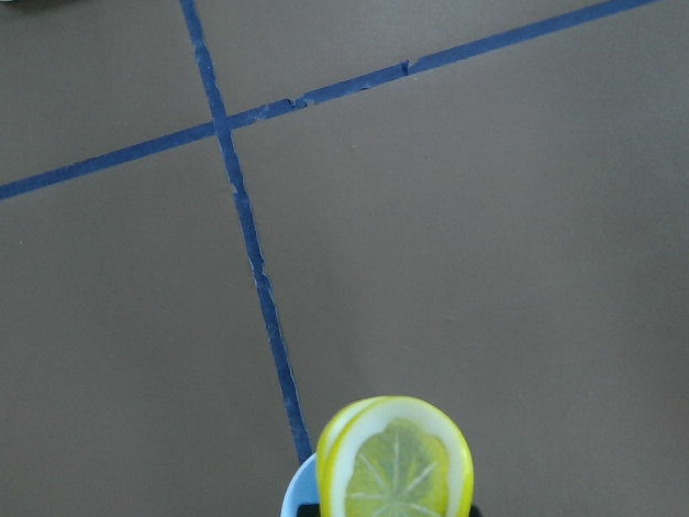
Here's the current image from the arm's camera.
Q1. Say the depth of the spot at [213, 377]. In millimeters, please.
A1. The camera is 321 millimeters from the spot at [213, 377].

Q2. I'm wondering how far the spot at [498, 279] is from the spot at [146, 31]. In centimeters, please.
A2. It comes to 29 centimeters.

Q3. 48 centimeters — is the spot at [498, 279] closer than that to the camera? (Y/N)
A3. Y

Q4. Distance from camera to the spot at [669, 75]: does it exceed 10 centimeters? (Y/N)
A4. Y

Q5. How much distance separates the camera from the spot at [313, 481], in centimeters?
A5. The camera is 24 centimeters from the spot at [313, 481].

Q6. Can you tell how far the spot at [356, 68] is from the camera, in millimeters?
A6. 339 millimeters from the camera.

